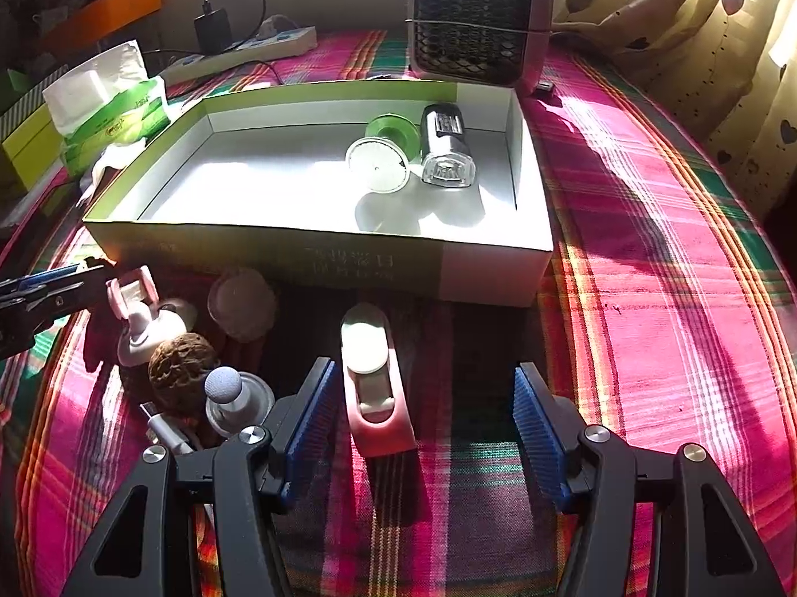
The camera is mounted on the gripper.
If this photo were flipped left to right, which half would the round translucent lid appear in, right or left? right
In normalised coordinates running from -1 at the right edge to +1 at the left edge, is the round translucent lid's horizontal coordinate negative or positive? positive
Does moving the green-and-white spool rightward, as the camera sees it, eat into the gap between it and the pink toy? no
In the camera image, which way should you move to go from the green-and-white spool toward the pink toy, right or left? left
